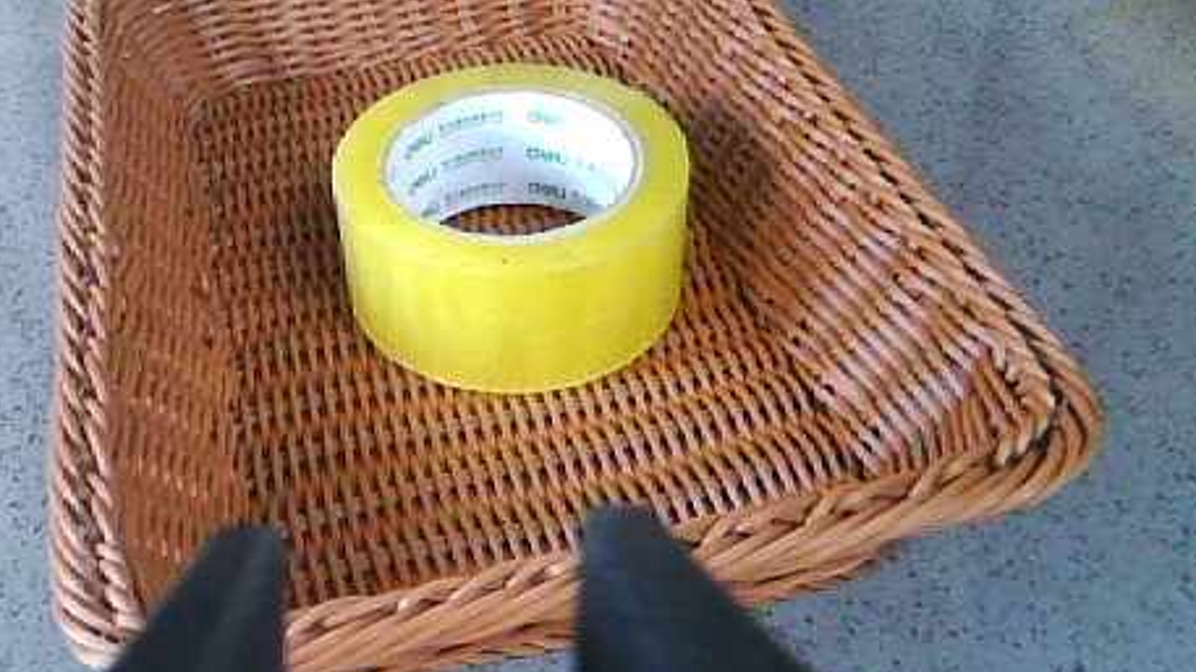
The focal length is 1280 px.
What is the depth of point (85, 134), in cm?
41.4
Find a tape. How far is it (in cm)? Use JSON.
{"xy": [550, 309], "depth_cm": 36.3}
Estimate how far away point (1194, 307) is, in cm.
41.2
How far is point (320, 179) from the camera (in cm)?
47.7
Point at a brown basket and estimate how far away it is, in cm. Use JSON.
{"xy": [854, 393], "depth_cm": 36.5}
